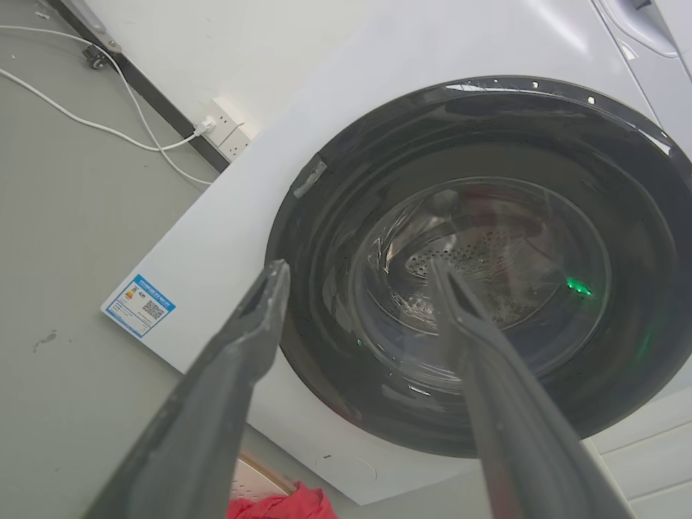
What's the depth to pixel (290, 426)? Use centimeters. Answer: Approximately 63.0 cm.
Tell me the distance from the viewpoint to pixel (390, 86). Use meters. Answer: It's about 0.332 m away.
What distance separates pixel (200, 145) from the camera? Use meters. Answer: Pixel (200, 145) sits about 1.098 m away.
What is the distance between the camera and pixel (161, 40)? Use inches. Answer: The camera is 37.8 in from pixel (161, 40).
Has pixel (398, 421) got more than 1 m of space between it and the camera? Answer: No.
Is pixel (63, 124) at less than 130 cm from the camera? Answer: Yes.
